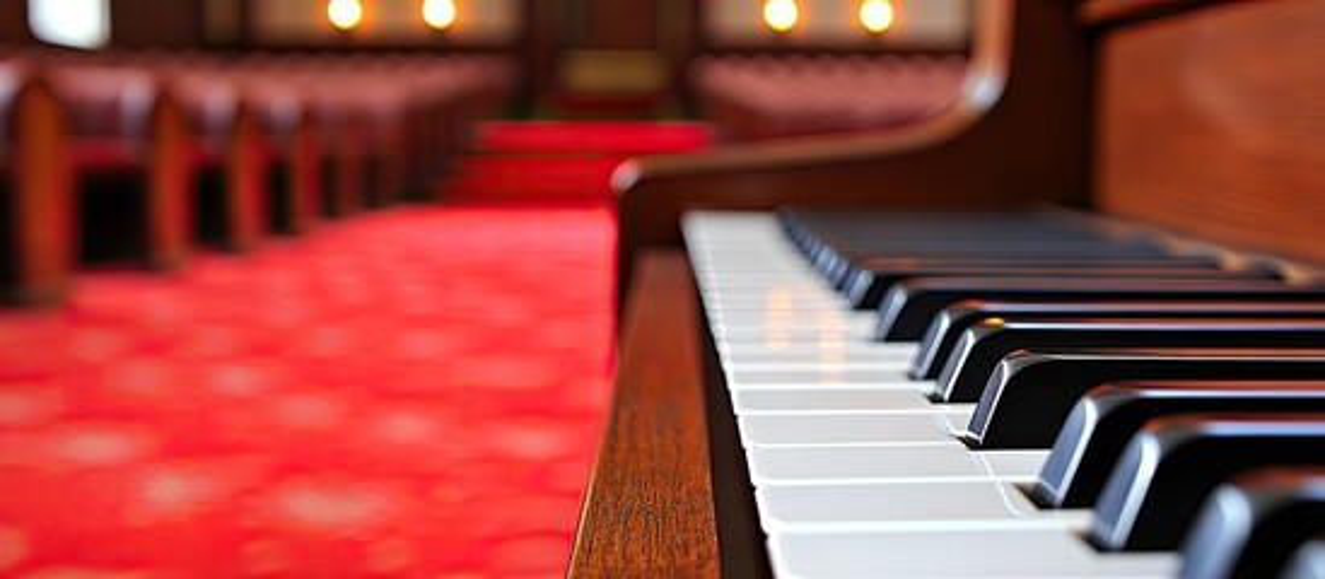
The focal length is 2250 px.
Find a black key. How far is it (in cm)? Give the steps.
Location: (1043, 268)
Edge pixels: (850, 283), (1275, 273)
Size in pixels = √((1275 − 850)² + (283 − 273)²) = 425 px
True size ≈ 9.0 cm
Depth = focal length × true size ÷ size in pixels = 2250 × 9.0 ÷ 425 = 47.6 cm
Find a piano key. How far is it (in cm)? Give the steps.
Location: (886, 266)
Edge pixels: (829, 281), (1273, 271)
Size in pixels = √((1273 − 829)² + (281 − 271)²) = 444 px
True size ≈ 9.5 cm
Depth = focal length × true size ÷ size in pixels = 2250 × 9.5 ÷ 444 = 48.1 cm
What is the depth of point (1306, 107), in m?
0.495
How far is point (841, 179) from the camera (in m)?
0.567
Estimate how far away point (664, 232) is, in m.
0.570
